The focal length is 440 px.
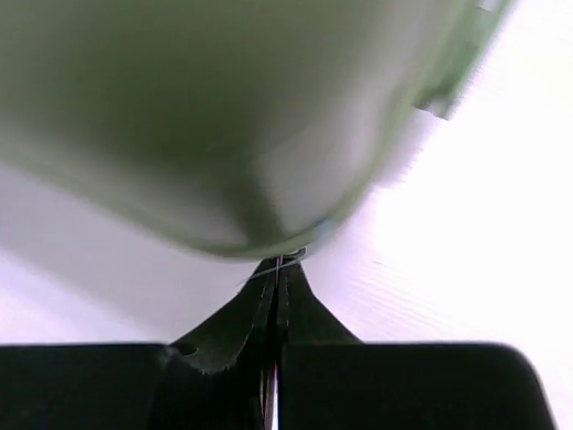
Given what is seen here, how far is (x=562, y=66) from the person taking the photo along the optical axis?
26.1 cm

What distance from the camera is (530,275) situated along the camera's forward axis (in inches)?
9.55

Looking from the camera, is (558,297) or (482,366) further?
(558,297)

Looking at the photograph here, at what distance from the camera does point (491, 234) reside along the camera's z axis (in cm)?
24.8

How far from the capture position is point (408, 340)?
249 mm

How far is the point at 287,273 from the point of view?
125mm

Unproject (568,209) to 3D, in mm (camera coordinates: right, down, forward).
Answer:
(164, -3, 247)

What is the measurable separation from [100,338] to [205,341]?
228 millimetres

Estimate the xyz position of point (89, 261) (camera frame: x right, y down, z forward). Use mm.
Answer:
(-129, 30, 287)

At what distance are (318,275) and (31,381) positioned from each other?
23.6cm

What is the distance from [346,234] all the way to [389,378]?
23.7cm

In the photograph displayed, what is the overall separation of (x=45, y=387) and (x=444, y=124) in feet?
0.88

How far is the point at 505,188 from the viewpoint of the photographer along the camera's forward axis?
25.3cm

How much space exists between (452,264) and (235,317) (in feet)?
0.63

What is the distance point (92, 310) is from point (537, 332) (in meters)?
0.27

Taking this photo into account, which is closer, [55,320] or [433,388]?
[433,388]

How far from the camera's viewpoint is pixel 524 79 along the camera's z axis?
0.26m

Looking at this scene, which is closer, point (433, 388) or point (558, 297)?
point (433, 388)

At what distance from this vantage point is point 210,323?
0.09 m

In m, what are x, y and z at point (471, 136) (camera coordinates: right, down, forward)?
(0.112, -0.047, 0.260)

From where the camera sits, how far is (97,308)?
279 millimetres
